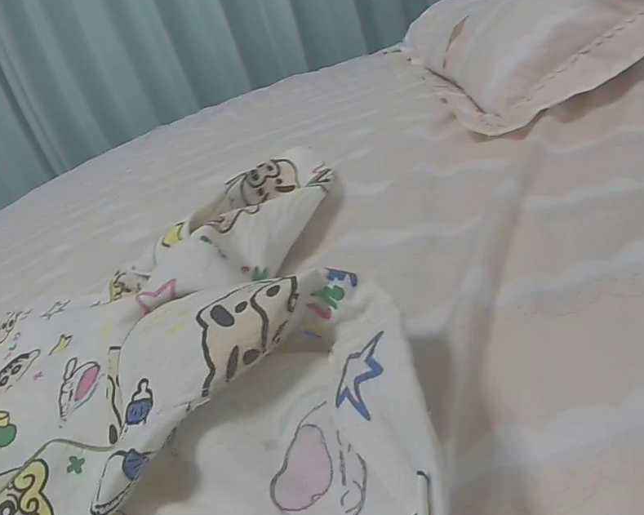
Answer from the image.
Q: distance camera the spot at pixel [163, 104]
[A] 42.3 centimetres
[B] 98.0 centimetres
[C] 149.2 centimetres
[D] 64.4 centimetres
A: C
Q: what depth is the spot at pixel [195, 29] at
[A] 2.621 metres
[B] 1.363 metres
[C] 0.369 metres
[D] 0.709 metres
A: B
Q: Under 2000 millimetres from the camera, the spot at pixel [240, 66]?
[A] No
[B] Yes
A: B
